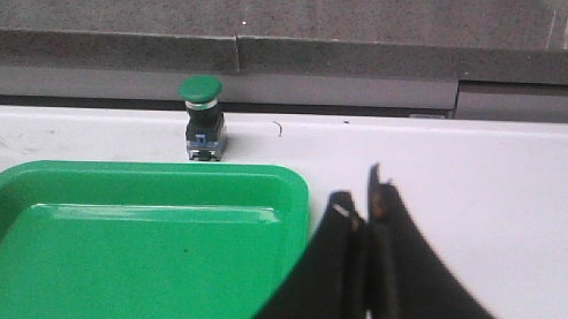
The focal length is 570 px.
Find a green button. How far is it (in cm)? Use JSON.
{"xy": [198, 90], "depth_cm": 50.6}
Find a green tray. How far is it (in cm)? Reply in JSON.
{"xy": [126, 264], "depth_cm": 43.4}
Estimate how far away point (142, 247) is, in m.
0.448
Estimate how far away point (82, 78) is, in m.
0.581
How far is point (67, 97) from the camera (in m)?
0.597
